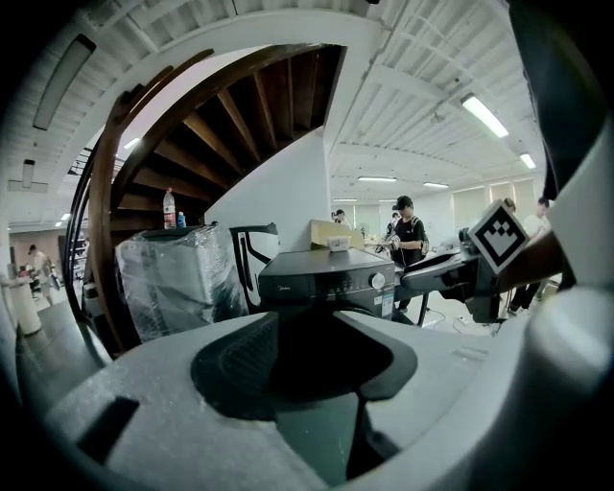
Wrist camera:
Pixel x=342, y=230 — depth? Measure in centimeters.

Roughly 154.2 cm.

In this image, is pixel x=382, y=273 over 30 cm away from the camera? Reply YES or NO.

YES

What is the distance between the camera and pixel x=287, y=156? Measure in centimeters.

Roughly 185.0 cm from the viewpoint.

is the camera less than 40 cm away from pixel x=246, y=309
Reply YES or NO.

NO

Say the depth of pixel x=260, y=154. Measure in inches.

It's 67.3 in away.

